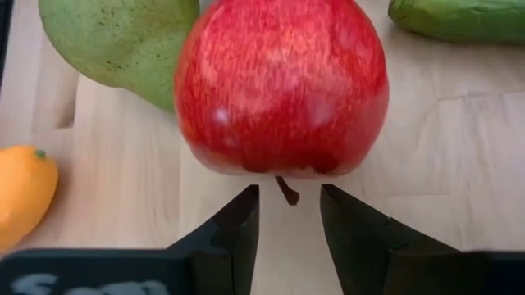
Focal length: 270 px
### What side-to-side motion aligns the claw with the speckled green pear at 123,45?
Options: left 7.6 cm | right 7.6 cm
left 7.6 cm

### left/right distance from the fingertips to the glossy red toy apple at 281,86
left 0.6 cm

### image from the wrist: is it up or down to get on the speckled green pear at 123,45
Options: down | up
up

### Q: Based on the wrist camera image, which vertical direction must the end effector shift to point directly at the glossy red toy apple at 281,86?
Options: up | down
up

